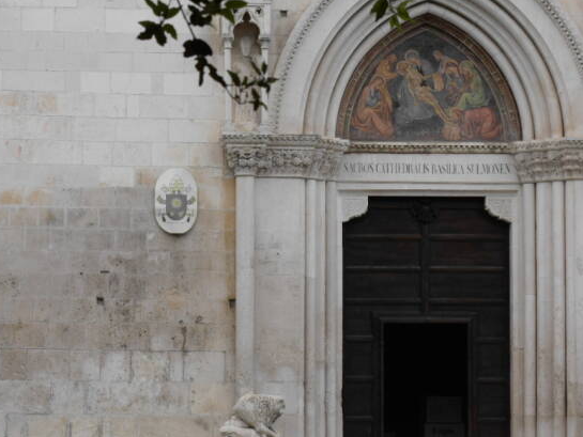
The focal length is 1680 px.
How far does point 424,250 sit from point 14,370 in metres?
5.65

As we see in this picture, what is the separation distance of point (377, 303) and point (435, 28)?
12.3ft

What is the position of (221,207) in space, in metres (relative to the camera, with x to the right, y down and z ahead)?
(-0.89, -0.14, 21.56)

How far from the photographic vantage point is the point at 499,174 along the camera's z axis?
22510 mm

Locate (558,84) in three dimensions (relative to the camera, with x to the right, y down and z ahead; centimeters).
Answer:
(346, -173, 2207)

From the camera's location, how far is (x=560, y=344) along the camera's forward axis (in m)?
21.8

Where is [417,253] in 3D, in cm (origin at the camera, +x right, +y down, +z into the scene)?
(168, 47, 2246)

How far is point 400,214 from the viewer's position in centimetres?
2256

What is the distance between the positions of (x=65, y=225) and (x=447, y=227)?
201 inches

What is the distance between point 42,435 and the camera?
21.1 metres

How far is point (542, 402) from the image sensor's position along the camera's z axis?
21877 mm

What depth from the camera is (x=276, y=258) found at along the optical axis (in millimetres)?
21521

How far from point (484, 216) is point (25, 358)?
6.41 meters

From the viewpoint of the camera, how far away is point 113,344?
2130 centimetres

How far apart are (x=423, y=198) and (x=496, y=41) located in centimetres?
228

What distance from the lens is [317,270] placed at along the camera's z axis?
21798mm

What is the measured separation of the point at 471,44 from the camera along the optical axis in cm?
2257

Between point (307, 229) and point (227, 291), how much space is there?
52.2 inches
